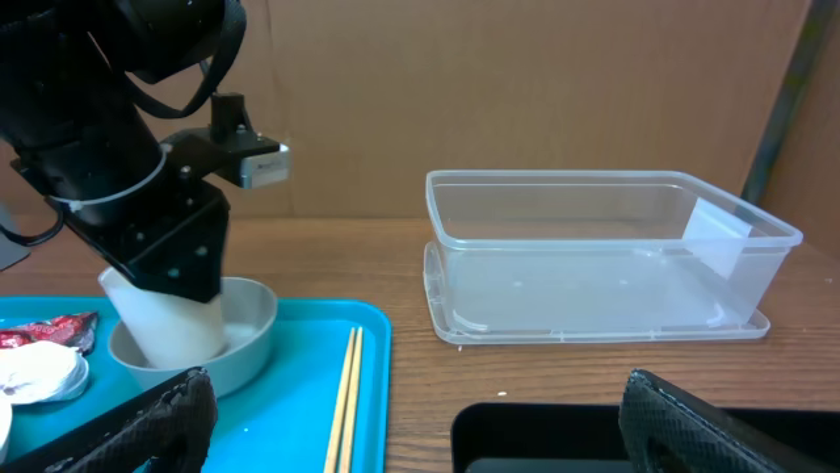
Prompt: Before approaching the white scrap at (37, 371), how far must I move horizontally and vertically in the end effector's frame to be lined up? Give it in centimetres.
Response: left: 27.3 and down: 14.3

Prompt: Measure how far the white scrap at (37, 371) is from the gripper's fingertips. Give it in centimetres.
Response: 34.8

